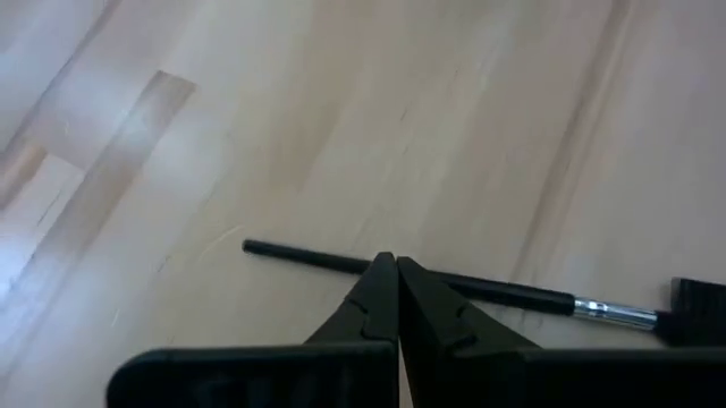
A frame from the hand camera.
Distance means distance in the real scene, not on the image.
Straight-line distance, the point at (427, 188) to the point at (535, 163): 4.0 cm.
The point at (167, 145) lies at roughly 16.1 cm from the camera.
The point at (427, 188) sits 13.7 cm from the camera.
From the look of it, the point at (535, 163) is 13.3 cm from the camera.
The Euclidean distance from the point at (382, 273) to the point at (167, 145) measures 12.3 cm.
